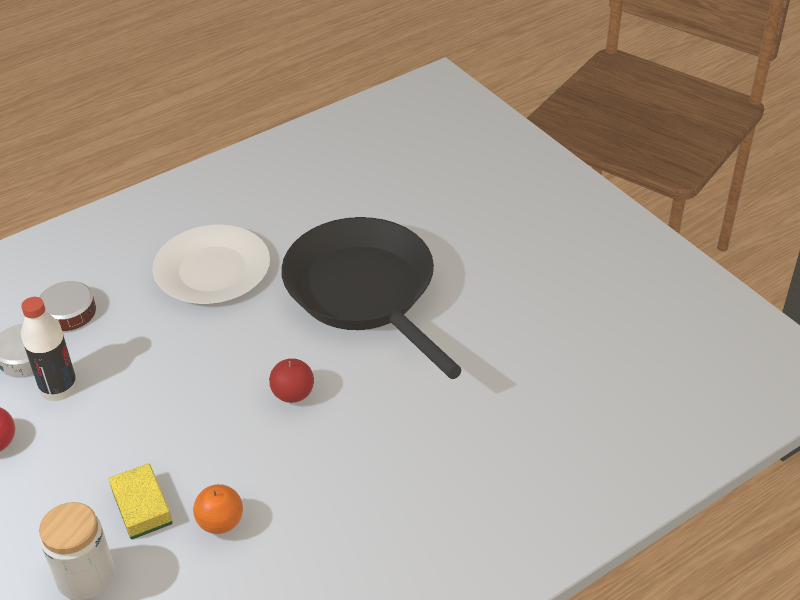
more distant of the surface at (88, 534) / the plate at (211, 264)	The plate at (211, 264)
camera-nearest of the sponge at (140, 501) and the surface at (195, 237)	The sponge at (140, 501)
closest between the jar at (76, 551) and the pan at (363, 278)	The jar
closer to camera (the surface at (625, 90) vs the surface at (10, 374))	The surface at (10, 374)
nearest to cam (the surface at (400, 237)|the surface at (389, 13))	The surface at (400, 237)
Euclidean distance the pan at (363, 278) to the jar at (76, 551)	0.68m
